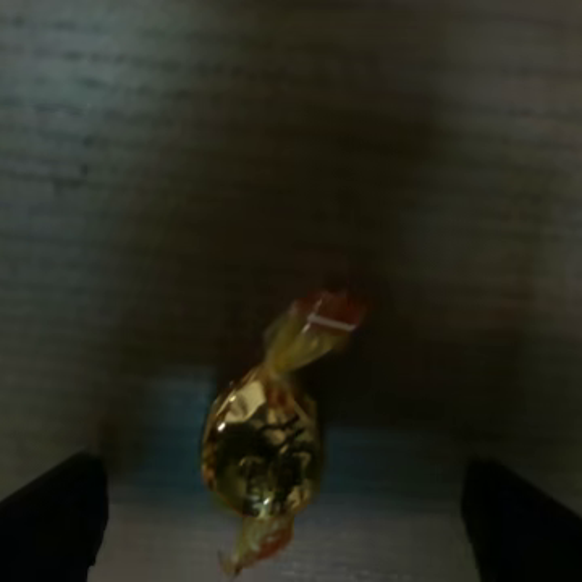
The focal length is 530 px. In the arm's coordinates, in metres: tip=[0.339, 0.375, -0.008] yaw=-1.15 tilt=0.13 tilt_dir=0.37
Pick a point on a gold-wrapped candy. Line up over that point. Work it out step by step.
Gold-wrapped candy: pixel (259, 443)
Where the gripper would land: (293, 458)
Error right in the image ≈ -0.005 m
Error up in the image ≈ 0.010 m
Image right, in the arm's axes = (cos(yaw), sin(yaw)) = (cos(-1.15), sin(-1.15)) = (0.408, -0.913)
Image up, in the arm's axes = (-sin(yaw), cos(yaw)) = (0.913, 0.408)
Move = error right × image right + error up × image up = -0.005 × (0.408, -0.913) + 0.010 × (0.913, 0.408) = (0.007, 0.009) m
New position = tip + move = (0.339, 0.375) + (0.007, 0.009) = (0.346, 0.384) m
Distance to move = √(0.007² + 0.009²) = 0.011 m
Lined up before moving (within 0.02 m)? 0.011 < 0.02, so yes
